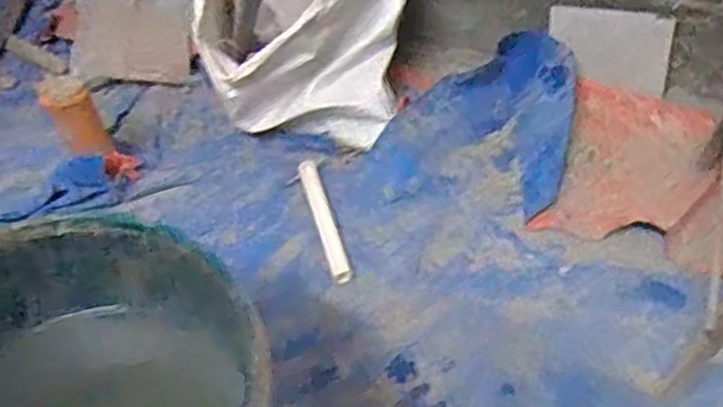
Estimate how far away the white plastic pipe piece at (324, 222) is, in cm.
99.4
